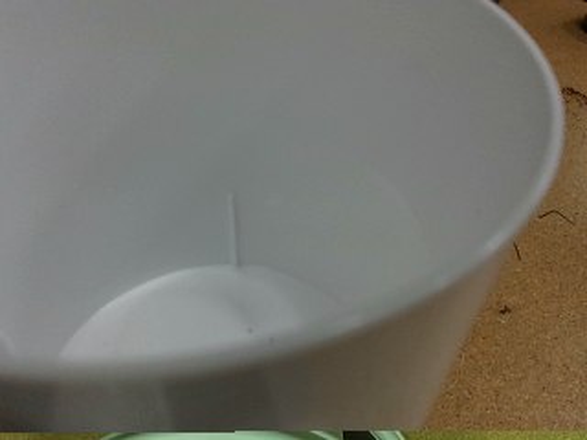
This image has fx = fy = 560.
[INFO] the spot at (523, 371) to the spot at (487, 352) straight line (centimeters): 2.0
[INFO] the spot at (532, 376) / the spot at (503, 360) distance (centimeters): 1.6
[INFO] the spot at (503, 360) observed depth (centimeters): 31.0
[INFO] camera range to the spot at (523, 371) (centimeters): 30.4
[INFO] the spot at (487, 352) depth estimate (centimeters): 31.1
[INFO] depth to the spot at (532, 376) (centimeters): 30.1
